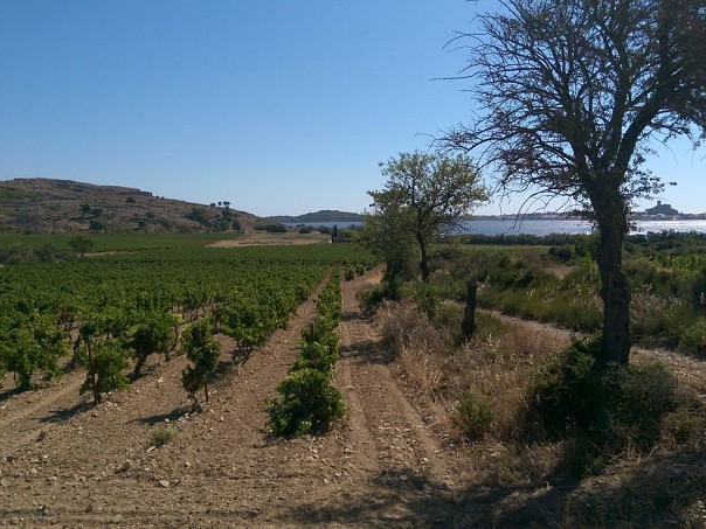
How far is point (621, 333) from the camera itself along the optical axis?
25.0ft

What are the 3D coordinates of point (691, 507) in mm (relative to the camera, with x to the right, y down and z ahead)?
(2662, 1913, 4663)

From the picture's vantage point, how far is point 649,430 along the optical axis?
640 cm

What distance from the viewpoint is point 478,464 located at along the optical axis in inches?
273

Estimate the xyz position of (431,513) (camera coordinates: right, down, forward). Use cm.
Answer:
(77, 243, 578)

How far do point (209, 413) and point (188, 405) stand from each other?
1055 millimetres

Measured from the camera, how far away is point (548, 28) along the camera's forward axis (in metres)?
7.61

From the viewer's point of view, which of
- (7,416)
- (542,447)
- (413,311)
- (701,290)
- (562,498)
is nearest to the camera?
(562,498)

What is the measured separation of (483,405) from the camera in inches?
318

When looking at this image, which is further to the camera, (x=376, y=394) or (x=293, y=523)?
(x=376, y=394)

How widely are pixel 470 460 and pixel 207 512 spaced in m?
3.10

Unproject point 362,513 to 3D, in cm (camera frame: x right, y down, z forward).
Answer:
(10, 245, 582)

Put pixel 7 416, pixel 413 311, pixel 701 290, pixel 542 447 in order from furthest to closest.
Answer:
pixel 413 311 → pixel 701 290 → pixel 7 416 → pixel 542 447

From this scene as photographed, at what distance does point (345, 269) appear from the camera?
5703cm

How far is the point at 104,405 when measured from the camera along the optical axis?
11239mm

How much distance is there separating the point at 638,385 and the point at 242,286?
24092mm

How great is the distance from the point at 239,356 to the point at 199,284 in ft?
59.8

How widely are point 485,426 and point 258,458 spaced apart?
3.01 m

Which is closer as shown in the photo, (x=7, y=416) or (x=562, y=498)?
(x=562, y=498)

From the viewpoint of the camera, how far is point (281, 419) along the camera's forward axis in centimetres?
861

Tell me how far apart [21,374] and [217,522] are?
350 inches

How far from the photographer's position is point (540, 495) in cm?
578

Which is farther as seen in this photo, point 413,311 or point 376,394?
point 413,311
